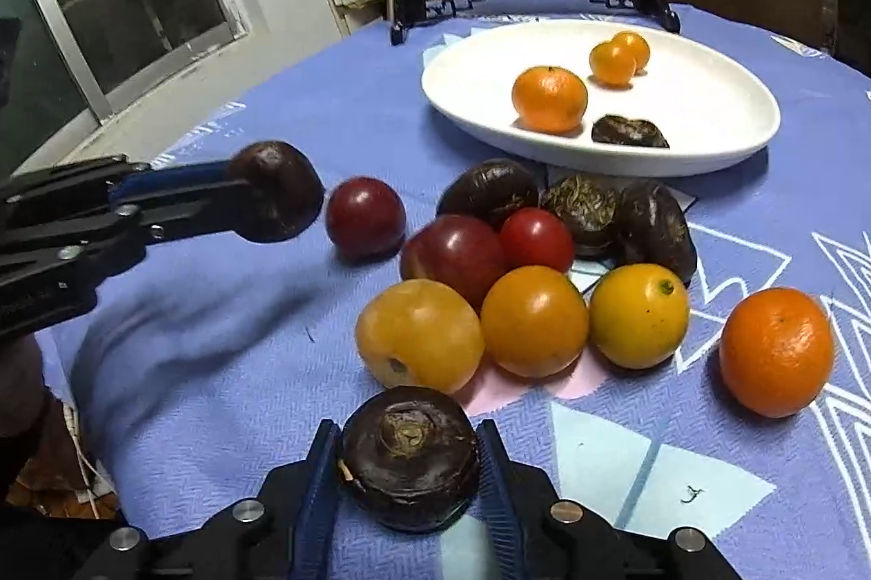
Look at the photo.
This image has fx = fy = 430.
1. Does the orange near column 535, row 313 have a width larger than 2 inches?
No
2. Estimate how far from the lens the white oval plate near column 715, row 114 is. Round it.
8 inches
